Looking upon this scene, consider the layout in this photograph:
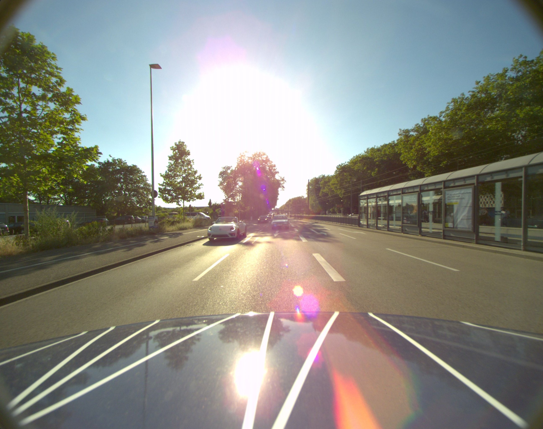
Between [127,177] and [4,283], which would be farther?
[127,177]

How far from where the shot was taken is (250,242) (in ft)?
36.3

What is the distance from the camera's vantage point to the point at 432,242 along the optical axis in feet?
29.6

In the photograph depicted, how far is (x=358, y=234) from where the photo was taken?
13667 millimetres

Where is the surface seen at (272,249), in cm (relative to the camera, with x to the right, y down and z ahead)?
(-2, 154, 886)

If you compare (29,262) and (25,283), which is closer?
(25,283)

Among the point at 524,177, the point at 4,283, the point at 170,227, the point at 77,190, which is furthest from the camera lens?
the point at 77,190

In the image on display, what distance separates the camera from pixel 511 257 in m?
5.88

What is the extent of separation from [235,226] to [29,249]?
8.44m

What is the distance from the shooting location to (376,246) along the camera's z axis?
8.89 m

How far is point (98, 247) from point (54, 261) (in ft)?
7.80

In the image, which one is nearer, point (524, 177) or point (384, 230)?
point (524, 177)

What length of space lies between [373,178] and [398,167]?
8509 millimetres

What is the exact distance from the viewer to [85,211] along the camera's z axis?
40677 mm

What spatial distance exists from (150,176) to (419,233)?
17497 millimetres

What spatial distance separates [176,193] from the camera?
18865 millimetres

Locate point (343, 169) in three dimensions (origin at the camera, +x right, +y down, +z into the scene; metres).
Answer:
(19.76, -13.10, 53.15)

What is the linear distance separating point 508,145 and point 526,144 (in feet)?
8.15

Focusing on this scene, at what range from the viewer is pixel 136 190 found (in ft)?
148

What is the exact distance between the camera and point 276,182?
52792 mm

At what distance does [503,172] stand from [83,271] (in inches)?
548

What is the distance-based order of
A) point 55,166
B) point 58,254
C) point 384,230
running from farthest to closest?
point 384,230 → point 55,166 → point 58,254

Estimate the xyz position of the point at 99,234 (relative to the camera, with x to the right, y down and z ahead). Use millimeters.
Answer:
(-9409, 947, 10355)
